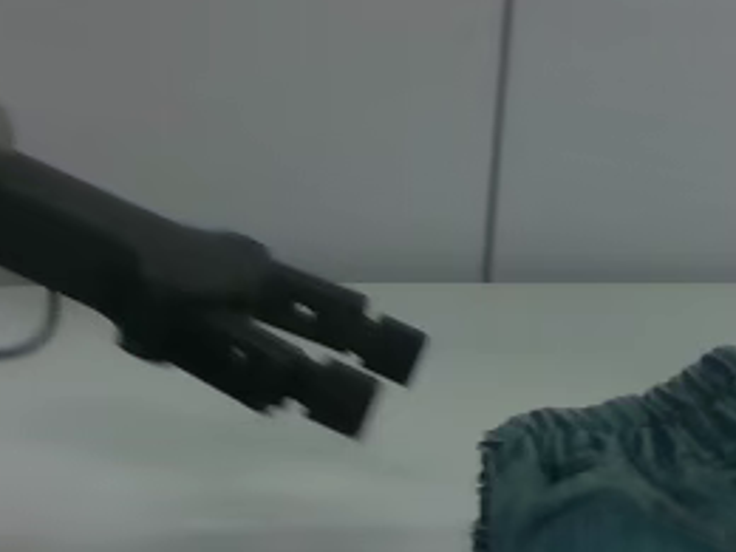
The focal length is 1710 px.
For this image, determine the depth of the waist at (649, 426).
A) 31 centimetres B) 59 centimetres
B)
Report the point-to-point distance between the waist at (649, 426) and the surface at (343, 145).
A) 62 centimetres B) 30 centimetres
B)
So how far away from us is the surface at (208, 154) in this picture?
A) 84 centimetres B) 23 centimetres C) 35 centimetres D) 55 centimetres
A)
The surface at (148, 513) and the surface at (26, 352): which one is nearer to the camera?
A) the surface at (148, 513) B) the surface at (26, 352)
A)
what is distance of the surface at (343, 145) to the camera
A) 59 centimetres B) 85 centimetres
B)
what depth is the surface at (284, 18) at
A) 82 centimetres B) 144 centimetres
A)
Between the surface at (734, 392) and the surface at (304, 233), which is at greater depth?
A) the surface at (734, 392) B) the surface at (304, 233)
B)
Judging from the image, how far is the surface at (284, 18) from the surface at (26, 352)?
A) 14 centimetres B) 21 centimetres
B)
